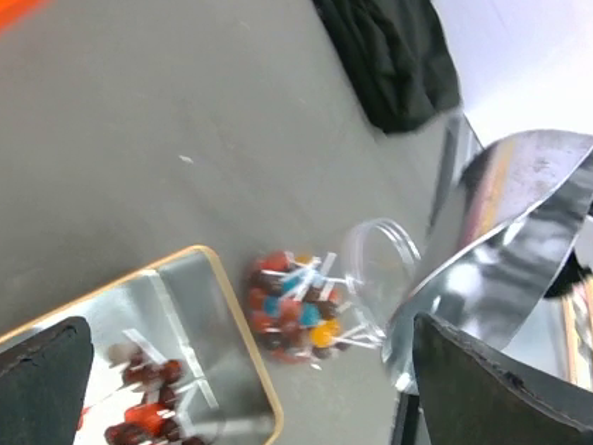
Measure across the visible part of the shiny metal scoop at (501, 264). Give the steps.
Real span ≈ 4.2 cm
Edge pixels: (431, 232), (549, 287)
Span in pixels = √((549 - 431)² + (287 - 232)²) = 130 px
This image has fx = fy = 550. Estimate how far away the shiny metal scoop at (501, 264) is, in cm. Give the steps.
Distance from the camera = focal length · real span / span in pixels = 550 · 4.2 / 130 = 17.8 cm
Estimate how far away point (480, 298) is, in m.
0.17
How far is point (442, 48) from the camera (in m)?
0.72
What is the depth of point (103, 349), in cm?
29.4
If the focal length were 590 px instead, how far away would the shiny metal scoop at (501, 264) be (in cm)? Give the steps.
Distance from the camera = focal length · real span / span in pixels = 590 · 4.2 / 130 = 19.1 cm
